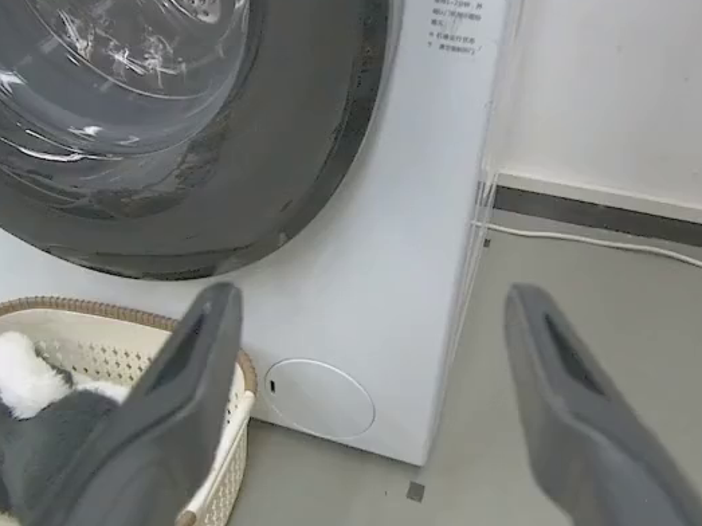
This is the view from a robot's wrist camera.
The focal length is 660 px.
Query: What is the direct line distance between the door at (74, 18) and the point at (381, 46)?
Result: Best guess: 29.0 cm.
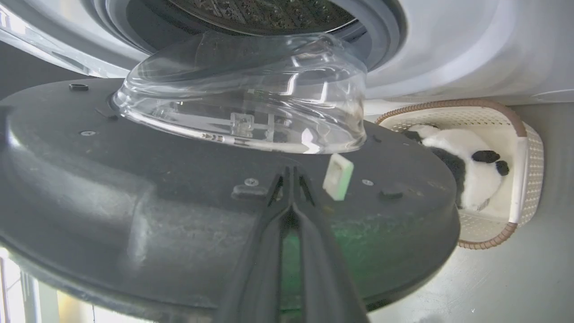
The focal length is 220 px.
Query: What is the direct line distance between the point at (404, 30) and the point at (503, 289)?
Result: Best guess: 52.5 cm.
